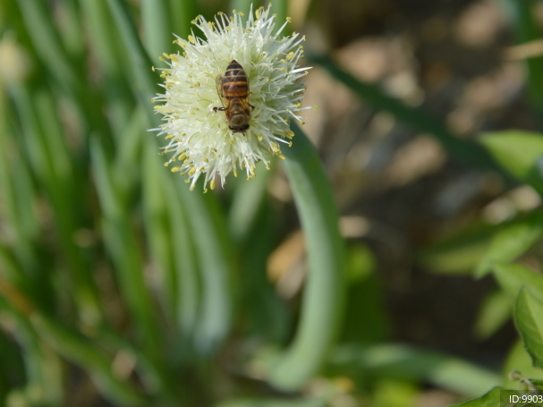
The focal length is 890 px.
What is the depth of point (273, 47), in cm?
17.3
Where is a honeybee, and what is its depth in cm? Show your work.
Pixel: (235, 97)
Edge pixels: (231, 62), (239, 133)
Span in the image = sqrt((239 - 231)^2 + (133 - 62)^2) = 71 px
Physical span: about 1.3 cm
Depth = focal length * physical span / span in the image = 890 * 1.3 / 71 = 16.3 cm
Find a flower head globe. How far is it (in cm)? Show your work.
Pixel: (207, 104)
Edge pixels: (189, 182), (270, 8)
Span in the image = sqrt((270 - 189)^2 + (182 - 8)^2) = 192 px
Physical span: about 3.7 cm
Depth = focal length * physical span / span in the image = 890 * 3.7 / 192 = 17.2 cm
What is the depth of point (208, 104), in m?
0.17
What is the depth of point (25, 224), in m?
0.27
